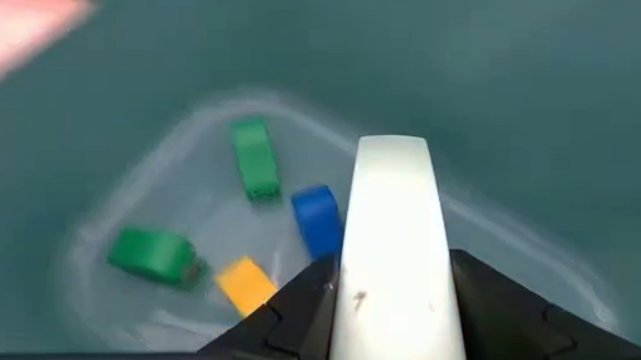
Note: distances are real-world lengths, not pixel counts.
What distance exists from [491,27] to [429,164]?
5.5 centimetres

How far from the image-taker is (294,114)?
0.239 m

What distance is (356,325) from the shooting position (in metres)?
0.086

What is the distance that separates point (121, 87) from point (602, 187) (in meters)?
0.207

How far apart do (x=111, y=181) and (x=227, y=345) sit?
0.582ft

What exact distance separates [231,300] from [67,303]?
0.081 m

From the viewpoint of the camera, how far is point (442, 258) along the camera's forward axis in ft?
0.319

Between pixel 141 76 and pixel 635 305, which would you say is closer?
pixel 635 305

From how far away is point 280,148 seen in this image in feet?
0.747

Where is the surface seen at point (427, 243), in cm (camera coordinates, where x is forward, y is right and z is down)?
(10.2, 2.7, 1.6)

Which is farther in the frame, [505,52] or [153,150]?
[153,150]

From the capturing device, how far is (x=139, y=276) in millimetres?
192

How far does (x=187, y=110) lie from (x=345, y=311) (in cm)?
17.5

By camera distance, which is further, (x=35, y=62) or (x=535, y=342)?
(x=35, y=62)

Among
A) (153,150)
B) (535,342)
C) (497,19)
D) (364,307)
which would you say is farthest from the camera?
(153,150)

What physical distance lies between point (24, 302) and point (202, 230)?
76mm

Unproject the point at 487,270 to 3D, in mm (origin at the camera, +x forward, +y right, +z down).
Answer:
(87, 37, 20)

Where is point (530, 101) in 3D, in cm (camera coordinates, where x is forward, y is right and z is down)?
(14.8, 7.9, -2.9)

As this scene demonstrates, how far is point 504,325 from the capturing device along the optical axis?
0.222 feet

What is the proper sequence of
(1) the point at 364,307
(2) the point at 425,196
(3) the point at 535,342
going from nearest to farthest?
1. (3) the point at 535,342
2. (1) the point at 364,307
3. (2) the point at 425,196

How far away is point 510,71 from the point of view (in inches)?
5.77

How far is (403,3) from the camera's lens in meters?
0.155

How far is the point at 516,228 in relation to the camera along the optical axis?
194 millimetres
